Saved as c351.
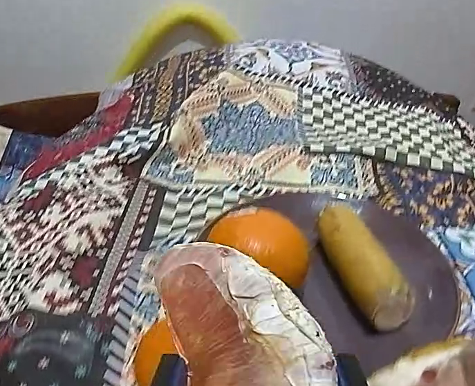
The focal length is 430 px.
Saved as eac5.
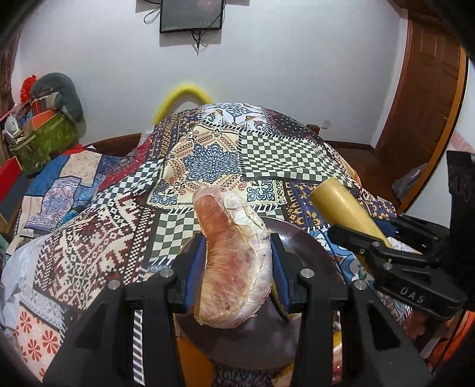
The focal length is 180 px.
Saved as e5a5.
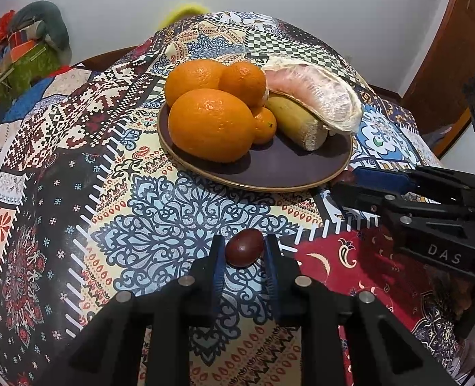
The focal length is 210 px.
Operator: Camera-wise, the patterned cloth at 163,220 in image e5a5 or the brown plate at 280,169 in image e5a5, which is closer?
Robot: the patterned cloth
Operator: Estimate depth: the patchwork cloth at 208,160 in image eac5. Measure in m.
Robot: 0.394 m
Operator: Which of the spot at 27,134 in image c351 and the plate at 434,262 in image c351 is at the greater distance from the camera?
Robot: the spot at 27,134 in image c351
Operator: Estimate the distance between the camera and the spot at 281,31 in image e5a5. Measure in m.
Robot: 0.429 m
